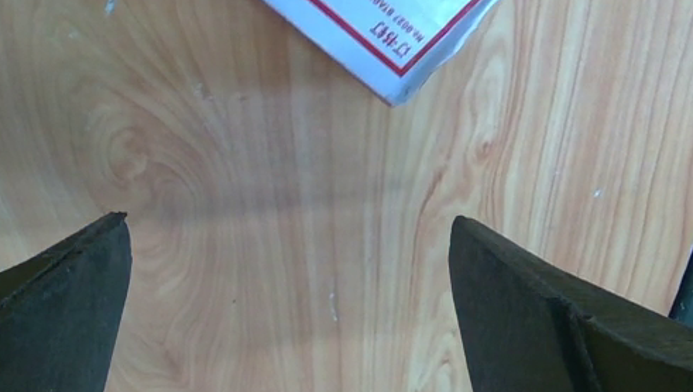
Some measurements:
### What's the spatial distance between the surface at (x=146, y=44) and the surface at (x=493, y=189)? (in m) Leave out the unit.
0.10

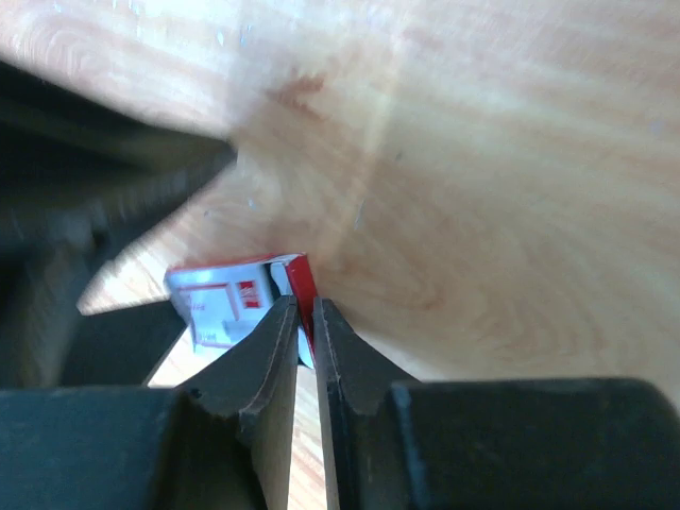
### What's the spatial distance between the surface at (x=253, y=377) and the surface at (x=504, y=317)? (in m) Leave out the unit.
0.06

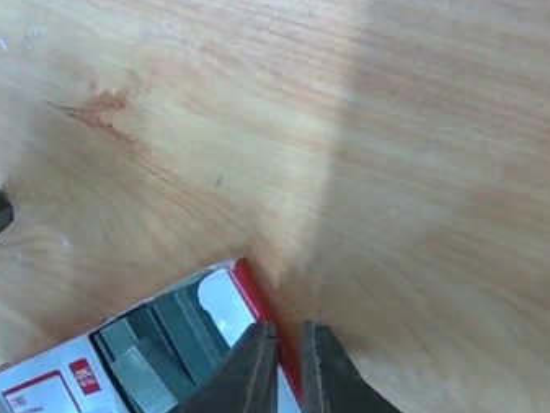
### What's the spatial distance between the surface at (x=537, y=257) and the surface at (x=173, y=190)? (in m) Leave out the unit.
0.08

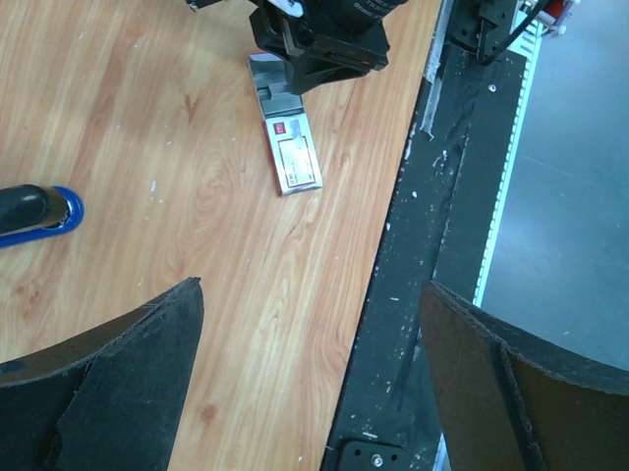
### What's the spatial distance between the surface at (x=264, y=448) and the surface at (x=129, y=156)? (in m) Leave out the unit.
0.28

